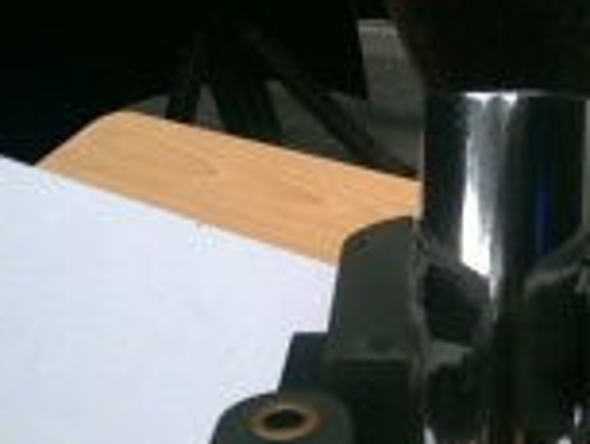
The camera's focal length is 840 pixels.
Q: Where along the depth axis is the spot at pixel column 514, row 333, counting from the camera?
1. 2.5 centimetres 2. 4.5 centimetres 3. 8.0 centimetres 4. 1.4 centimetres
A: 3. 8.0 centimetres
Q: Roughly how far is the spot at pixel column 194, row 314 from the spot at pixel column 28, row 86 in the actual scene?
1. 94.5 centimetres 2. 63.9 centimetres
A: 1. 94.5 centimetres
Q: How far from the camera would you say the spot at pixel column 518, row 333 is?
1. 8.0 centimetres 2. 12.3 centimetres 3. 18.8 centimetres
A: 1. 8.0 centimetres
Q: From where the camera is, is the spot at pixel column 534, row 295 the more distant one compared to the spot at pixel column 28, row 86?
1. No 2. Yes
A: 1. No
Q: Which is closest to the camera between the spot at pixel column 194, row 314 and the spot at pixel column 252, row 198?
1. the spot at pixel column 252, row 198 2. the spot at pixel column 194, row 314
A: 2. the spot at pixel column 194, row 314
